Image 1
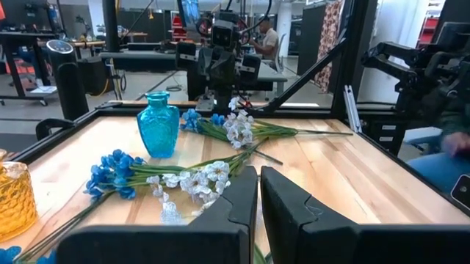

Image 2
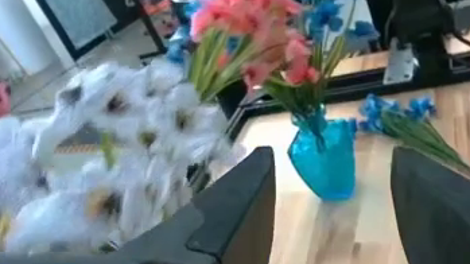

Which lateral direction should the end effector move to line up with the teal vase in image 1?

left

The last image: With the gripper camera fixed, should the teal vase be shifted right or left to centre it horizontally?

left

